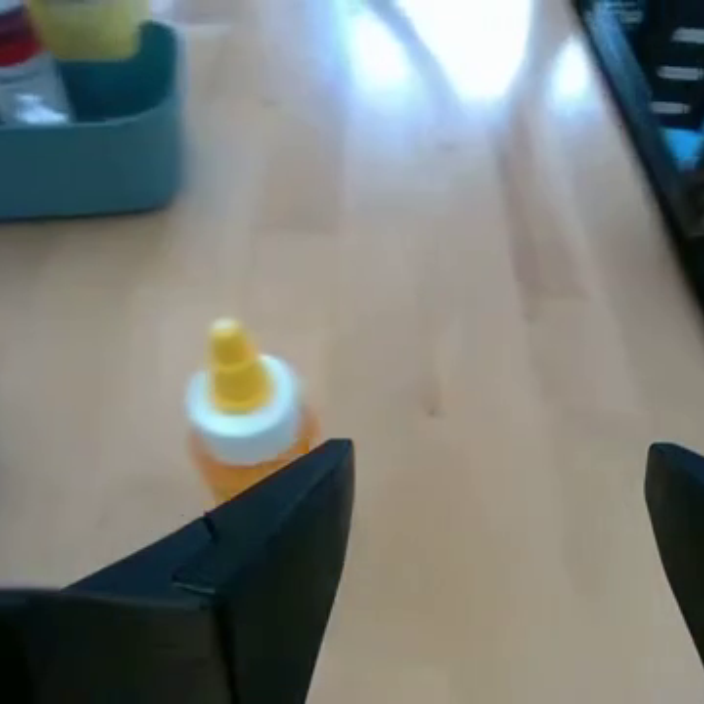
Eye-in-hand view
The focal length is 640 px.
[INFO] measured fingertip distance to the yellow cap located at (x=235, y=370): 75 mm
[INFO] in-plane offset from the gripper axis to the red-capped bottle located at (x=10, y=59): 217 mm to the left / 88 mm up
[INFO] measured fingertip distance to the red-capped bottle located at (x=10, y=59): 331 mm
